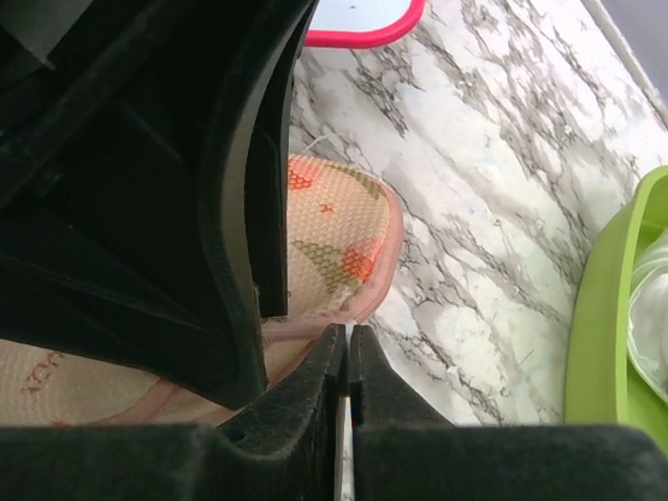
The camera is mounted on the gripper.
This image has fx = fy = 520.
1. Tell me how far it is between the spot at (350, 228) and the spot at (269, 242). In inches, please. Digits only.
1.8
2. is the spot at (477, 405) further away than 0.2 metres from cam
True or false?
true
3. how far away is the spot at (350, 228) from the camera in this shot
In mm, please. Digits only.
182
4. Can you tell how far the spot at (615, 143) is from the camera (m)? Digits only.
0.507
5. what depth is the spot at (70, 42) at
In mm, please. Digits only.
75
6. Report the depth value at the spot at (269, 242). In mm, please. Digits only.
144
